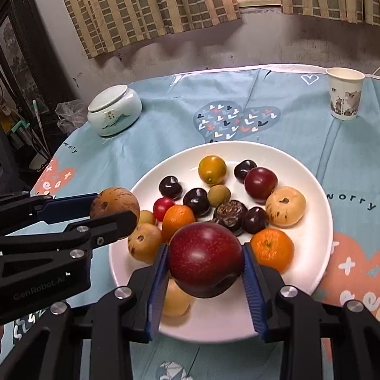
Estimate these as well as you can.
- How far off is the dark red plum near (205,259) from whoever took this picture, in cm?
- 9.7 centimeters.
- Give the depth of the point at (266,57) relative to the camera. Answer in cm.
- 87.5 centimeters.
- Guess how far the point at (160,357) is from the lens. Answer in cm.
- 18.8 centimeters.
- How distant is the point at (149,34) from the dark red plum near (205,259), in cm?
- 108.1 centimeters.
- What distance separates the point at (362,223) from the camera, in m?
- 0.203 meters.
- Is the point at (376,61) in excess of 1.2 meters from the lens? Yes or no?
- No.
